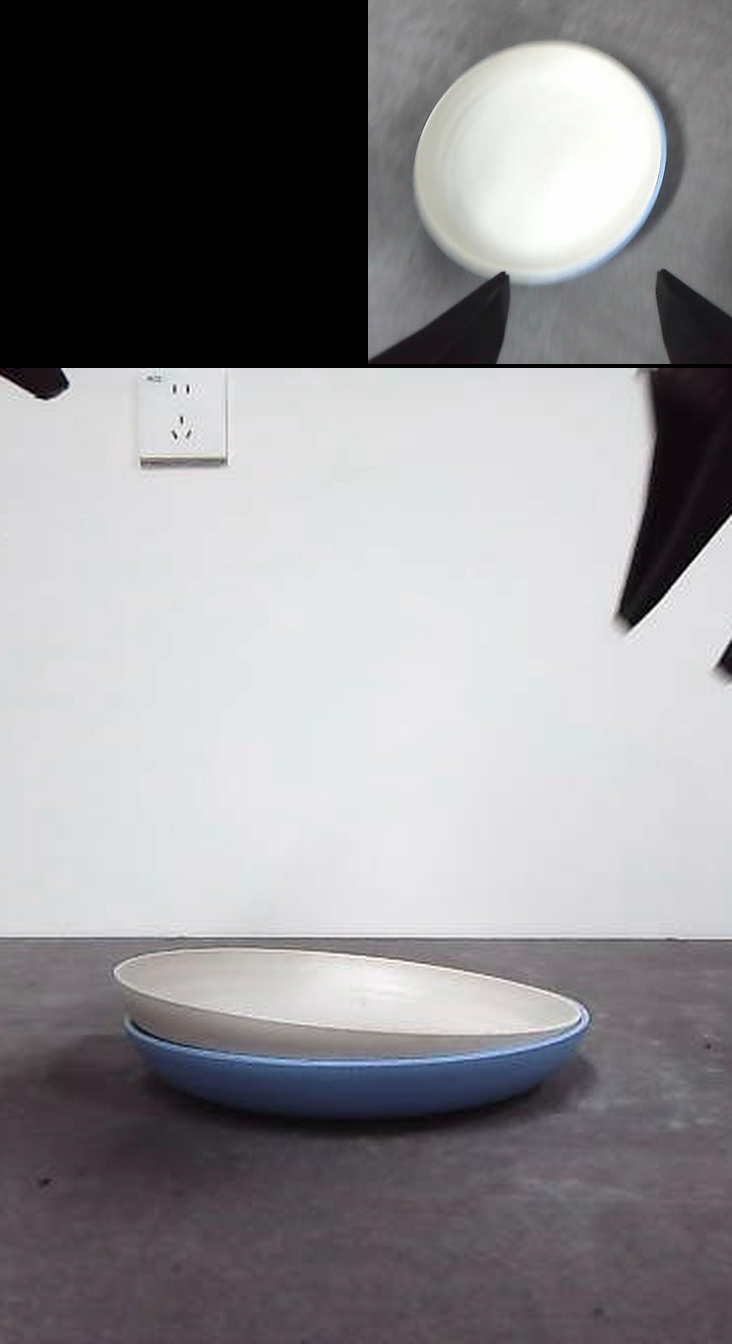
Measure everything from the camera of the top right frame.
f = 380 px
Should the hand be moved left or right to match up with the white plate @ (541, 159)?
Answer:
left
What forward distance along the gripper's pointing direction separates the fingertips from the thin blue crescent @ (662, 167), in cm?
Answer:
16.0 cm
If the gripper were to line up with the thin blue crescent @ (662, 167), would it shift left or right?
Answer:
right
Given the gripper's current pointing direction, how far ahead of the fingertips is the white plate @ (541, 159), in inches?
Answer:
8.6 in
